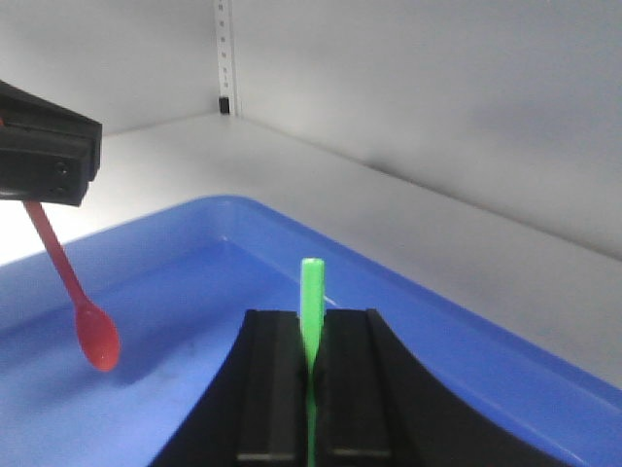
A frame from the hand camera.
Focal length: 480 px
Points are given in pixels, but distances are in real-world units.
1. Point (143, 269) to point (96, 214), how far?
11.2 centimetres.
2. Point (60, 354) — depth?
26.8 centimetres.
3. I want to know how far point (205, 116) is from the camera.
67.0 centimetres.
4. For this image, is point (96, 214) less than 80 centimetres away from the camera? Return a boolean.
True
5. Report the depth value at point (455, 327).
26.0 centimetres.
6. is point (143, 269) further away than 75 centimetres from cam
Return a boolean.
False
